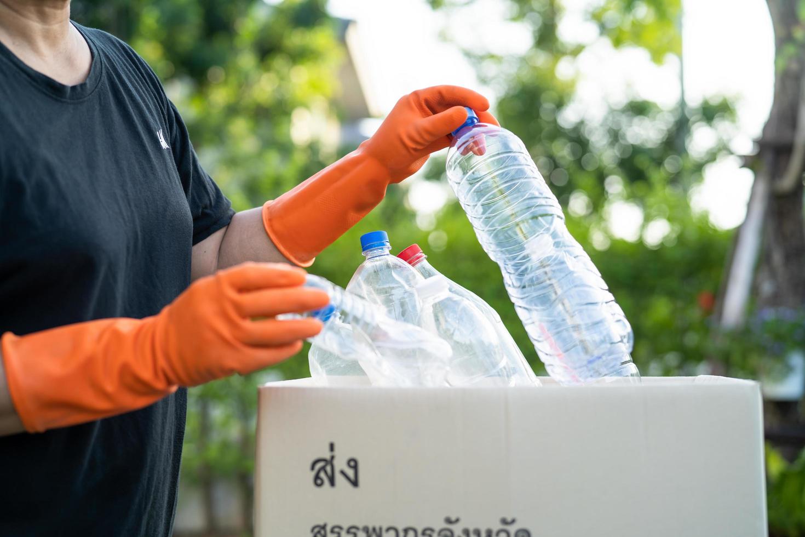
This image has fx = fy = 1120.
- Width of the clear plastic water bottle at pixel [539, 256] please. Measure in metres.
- The physical width of the clear plastic water bottle at pixel [539, 256] comes out to 0.075 metres.
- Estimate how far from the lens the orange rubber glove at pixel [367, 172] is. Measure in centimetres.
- The z-distance from the camera to the orange rubber glove at pixel [367, 172] is 102.4 centimetres.
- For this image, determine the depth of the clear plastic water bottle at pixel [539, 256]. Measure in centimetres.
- In camera coordinates, the clear plastic water bottle at pixel [539, 256] has a depth of 112.9 centimetres.
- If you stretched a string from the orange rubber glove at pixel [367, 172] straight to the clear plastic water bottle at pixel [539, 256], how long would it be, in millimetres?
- distance from the orange rubber glove at pixel [367, 172] to the clear plastic water bottle at pixel [539, 256] is roughly 214 millimetres
